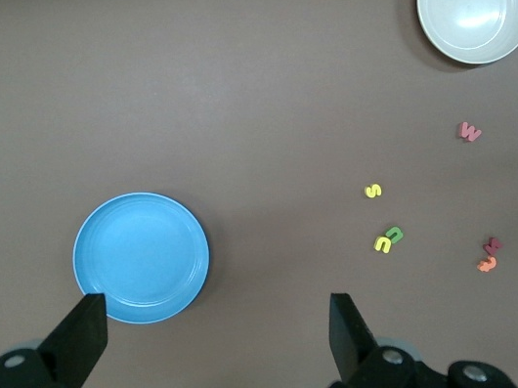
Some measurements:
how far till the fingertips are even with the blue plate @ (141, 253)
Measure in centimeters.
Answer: 40.5
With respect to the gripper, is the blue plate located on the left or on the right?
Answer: left
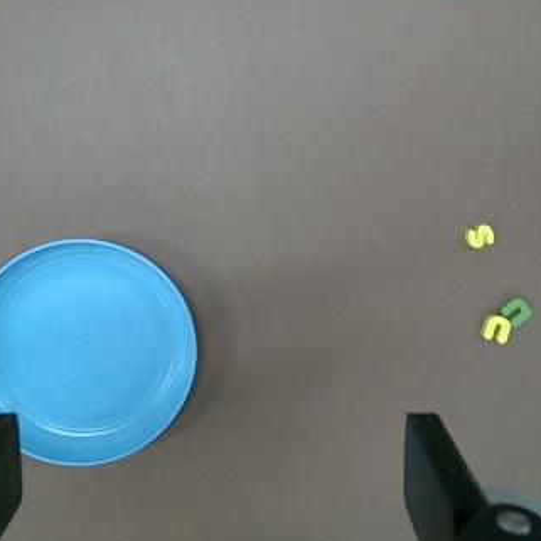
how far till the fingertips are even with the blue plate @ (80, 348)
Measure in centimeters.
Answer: 40.5
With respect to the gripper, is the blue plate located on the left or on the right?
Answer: left
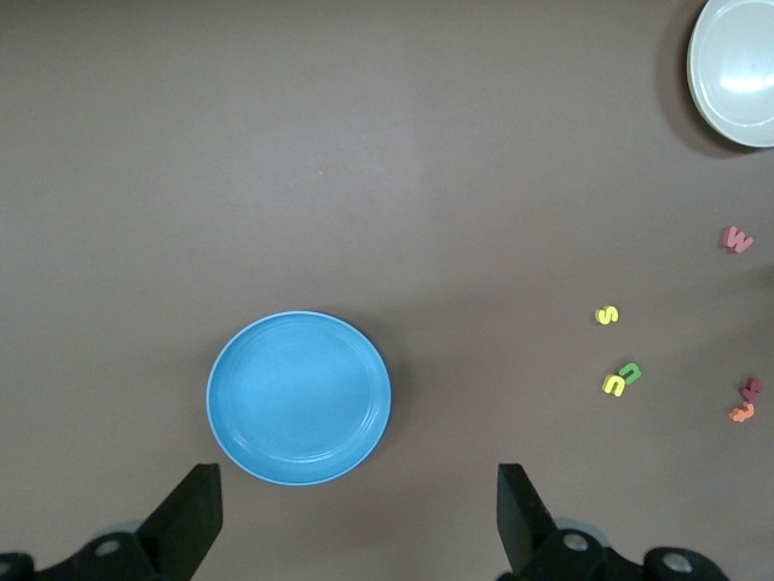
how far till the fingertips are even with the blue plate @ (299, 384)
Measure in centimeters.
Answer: 35.9
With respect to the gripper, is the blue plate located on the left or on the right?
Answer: left
